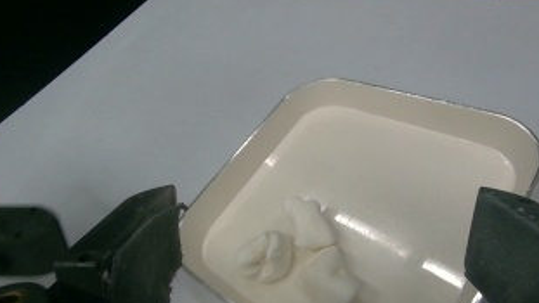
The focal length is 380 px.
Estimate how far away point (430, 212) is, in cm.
18.7
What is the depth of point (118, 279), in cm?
6.4
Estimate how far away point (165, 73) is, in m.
0.356
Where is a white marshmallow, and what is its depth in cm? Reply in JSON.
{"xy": [312, 231], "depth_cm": 18.6}
